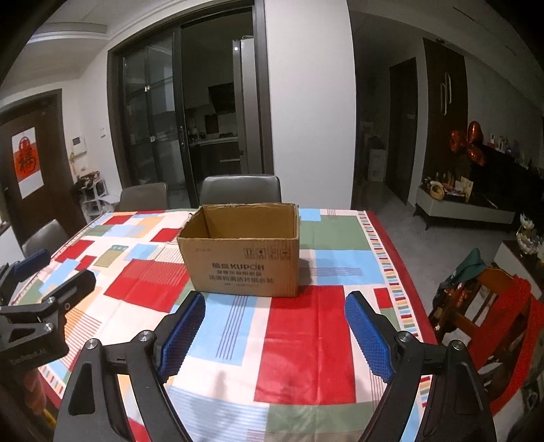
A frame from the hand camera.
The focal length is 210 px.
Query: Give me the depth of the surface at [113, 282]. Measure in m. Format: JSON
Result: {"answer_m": 0.470}
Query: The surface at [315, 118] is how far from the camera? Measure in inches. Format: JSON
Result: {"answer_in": 49.8}
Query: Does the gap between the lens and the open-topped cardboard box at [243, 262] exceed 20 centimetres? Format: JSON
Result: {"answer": true}
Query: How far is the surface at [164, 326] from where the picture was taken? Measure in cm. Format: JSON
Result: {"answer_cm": 7.9}
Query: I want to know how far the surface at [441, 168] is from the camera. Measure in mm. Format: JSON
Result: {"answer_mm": 1858}
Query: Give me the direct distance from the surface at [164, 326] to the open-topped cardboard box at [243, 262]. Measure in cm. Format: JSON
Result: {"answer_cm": 30.4}
